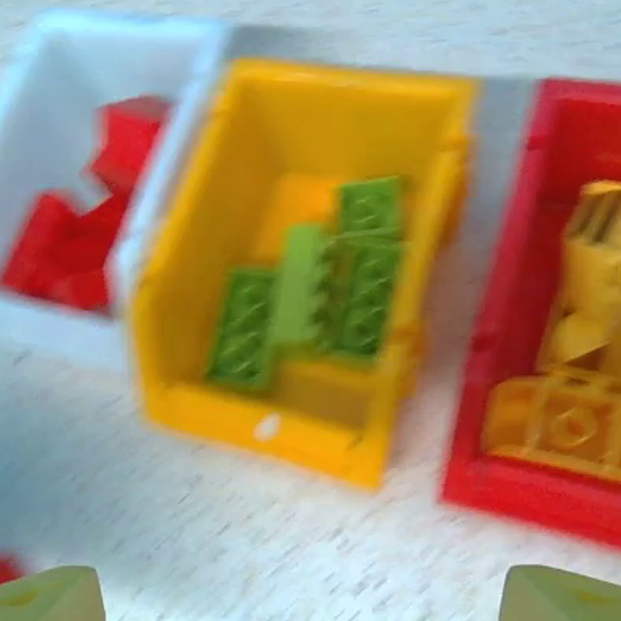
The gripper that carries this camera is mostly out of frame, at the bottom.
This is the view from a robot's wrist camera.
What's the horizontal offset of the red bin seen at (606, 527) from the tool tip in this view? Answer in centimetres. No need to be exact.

right: 12 centimetres

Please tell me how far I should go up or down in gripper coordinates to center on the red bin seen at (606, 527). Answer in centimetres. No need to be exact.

down: 9 centimetres

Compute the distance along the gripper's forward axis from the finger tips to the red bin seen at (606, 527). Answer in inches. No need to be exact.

5 inches

